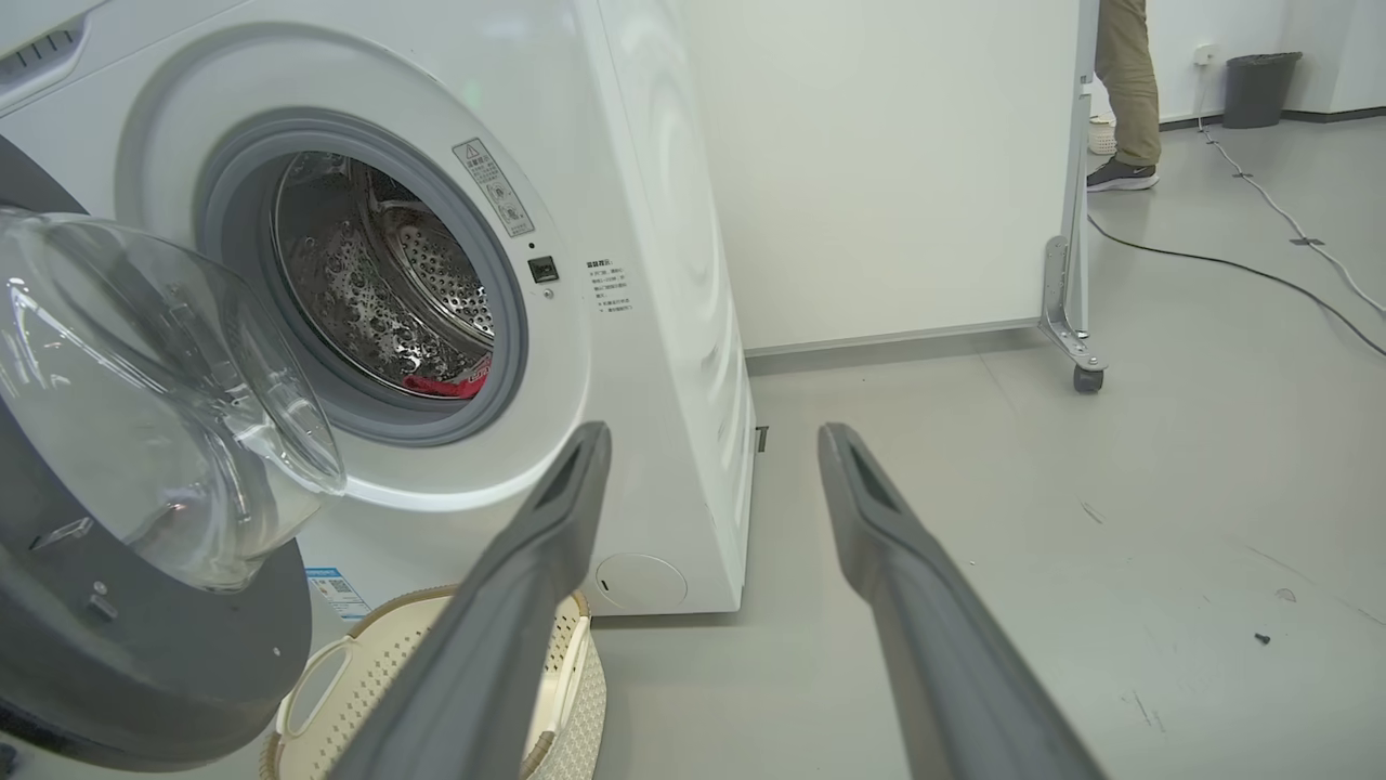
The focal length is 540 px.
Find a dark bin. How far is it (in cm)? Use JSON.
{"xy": [1257, 86], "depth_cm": 194.8}
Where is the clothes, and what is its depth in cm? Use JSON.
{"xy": [448, 382], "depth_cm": 63.2}
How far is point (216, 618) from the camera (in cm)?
31.4
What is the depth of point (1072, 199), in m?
0.881
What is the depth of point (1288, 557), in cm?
57.0
